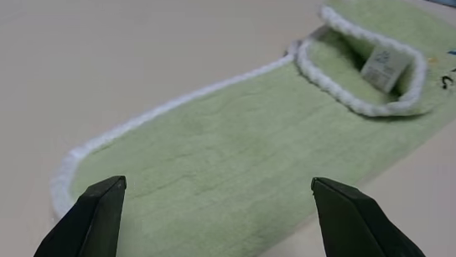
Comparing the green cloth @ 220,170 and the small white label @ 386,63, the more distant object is the small white label.
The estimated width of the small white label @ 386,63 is 2.5 cm.
